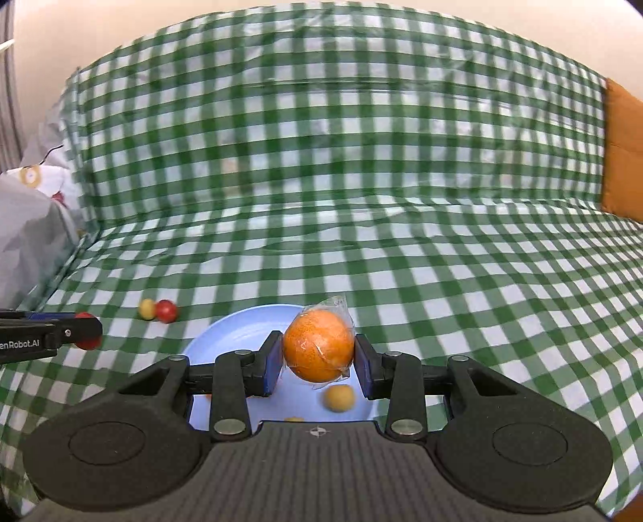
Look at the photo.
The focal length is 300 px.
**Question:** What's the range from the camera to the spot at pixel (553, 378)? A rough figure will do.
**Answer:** 249 mm

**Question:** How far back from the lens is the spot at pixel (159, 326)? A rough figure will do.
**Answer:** 357 mm

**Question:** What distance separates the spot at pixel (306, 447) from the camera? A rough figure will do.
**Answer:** 52 mm

